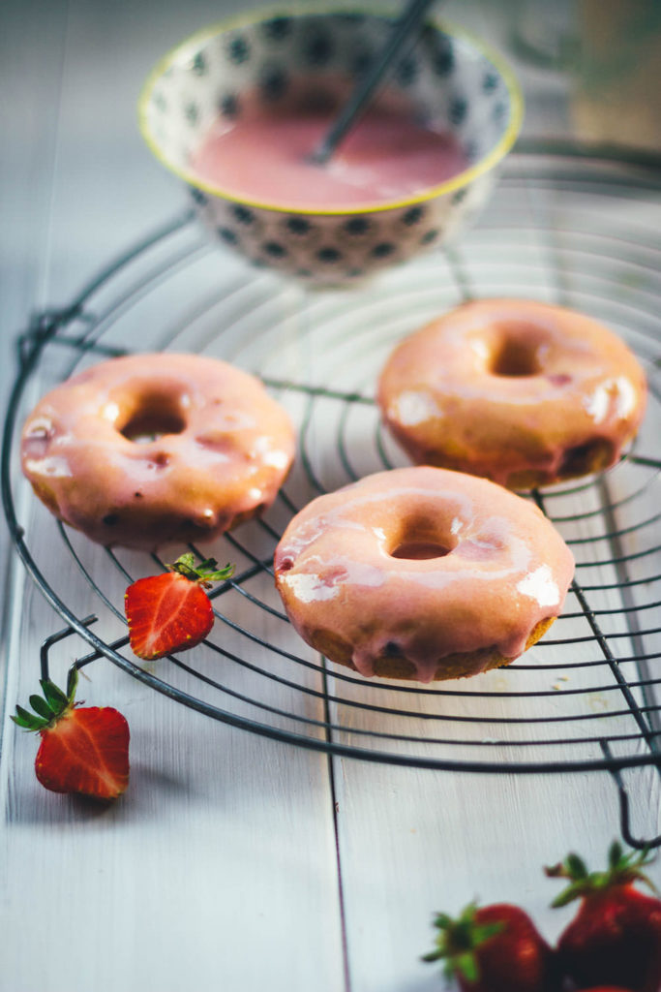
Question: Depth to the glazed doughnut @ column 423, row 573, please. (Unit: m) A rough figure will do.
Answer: 0.36 meters

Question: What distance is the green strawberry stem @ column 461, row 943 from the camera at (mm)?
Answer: 312 millimeters

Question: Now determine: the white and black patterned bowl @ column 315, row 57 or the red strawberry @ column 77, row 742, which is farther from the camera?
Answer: the white and black patterned bowl

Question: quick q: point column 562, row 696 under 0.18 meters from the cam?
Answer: no

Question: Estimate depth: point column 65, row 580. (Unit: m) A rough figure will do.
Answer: 0.41 meters

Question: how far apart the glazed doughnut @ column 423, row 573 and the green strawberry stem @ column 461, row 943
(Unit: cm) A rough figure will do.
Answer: 9 centimeters

